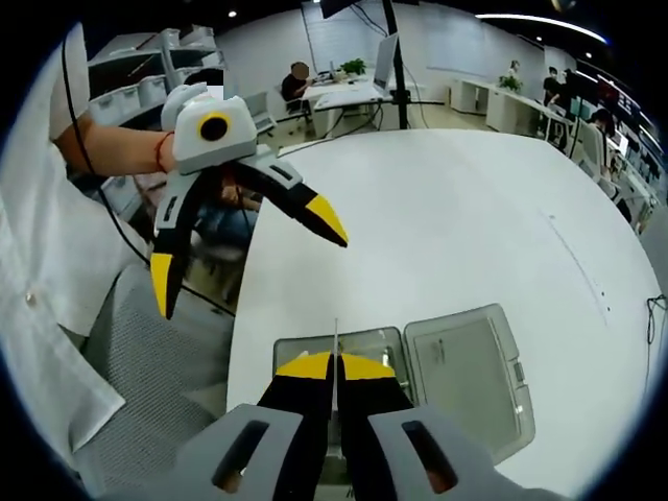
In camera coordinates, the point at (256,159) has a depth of 18.7 centimetres.
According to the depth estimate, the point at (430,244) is 29.3 centimetres from the camera.
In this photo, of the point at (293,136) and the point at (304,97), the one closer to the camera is the point at (304,97).
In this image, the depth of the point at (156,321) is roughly 17.3 centimetres.
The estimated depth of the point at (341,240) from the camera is 18.3 centimetres.
